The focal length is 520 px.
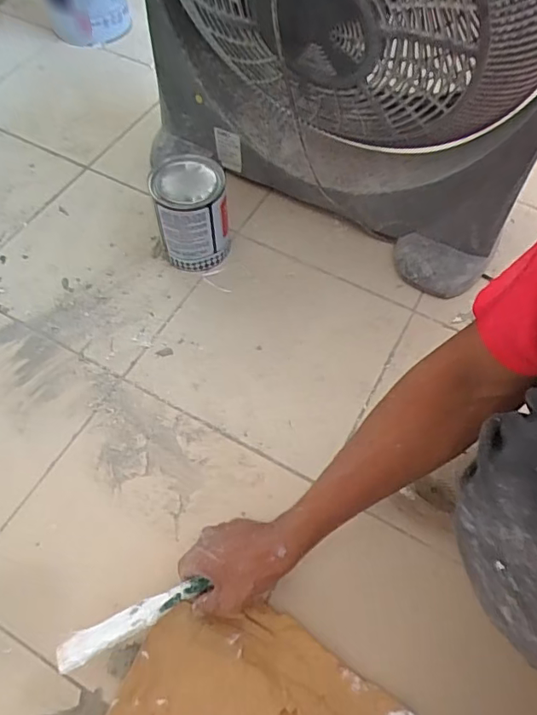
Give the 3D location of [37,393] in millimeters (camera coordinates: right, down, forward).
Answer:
(-310, 48, 696)

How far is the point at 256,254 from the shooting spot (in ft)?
2.720

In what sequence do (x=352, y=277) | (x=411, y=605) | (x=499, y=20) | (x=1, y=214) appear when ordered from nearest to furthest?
(x=499, y=20)
(x=411, y=605)
(x=352, y=277)
(x=1, y=214)

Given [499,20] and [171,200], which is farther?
[171,200]

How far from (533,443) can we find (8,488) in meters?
0.600

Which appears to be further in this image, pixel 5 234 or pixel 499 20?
pixel 5 234

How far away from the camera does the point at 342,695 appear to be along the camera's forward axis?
514 mm

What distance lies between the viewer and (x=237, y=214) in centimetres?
85.8

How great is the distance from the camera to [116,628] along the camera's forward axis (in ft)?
1.611

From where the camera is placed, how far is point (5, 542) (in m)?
0.595

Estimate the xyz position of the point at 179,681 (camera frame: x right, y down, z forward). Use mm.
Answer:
(-89, 324, 520)

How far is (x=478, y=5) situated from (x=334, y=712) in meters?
0.671

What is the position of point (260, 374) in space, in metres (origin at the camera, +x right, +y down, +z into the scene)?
(-0.011, 0.023, 0.715)

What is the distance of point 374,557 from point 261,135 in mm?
658

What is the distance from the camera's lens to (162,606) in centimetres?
51.1

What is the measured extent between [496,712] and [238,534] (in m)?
0.300

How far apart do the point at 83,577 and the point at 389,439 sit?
1.259 ft

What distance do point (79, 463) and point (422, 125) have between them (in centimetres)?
60.3

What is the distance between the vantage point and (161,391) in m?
0.698

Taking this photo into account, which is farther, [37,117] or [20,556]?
[37,117]

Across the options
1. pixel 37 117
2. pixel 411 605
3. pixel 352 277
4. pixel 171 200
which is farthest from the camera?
pixel 37 117

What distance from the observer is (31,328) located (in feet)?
2.473

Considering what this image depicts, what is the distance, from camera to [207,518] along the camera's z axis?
0.612m
